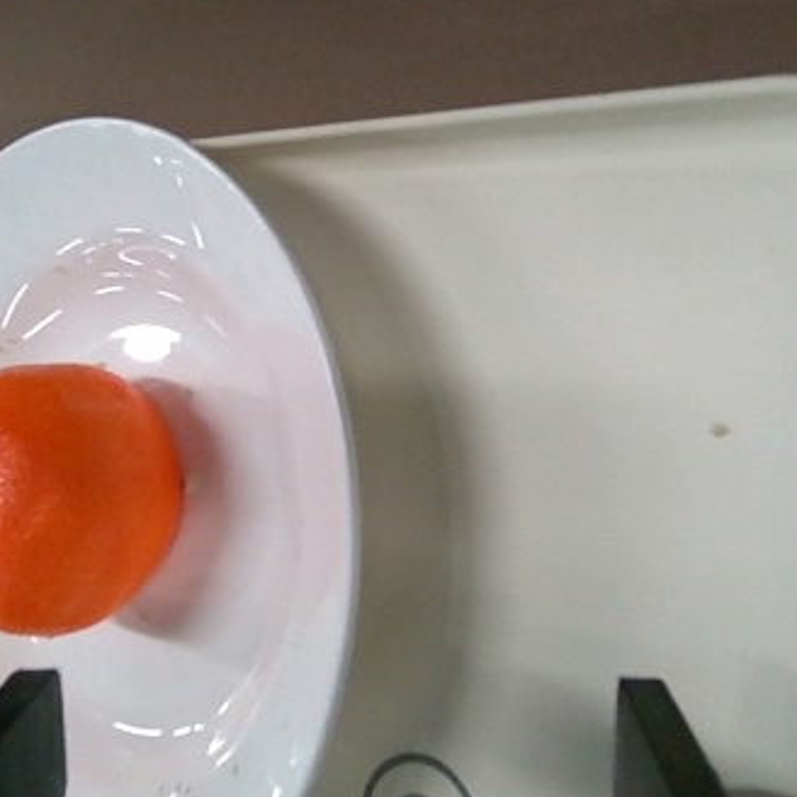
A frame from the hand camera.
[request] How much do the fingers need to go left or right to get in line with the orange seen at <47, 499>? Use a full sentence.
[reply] The lateral move that lines the hand up with the orange seen at <47, 499> is 3.1 inches left.
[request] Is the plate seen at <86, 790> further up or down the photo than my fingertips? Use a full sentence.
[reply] The plate seen at <86, 790> is further down in the photo.
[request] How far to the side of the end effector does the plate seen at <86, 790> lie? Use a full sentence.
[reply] The left/right displacement of the plate seen at <86, 790> relative to the tool tip is 3.4 inches left.
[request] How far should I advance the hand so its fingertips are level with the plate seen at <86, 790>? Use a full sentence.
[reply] The gripper's remaining advance to be level with the plate seen at <86, 790> is 4.3 inches.
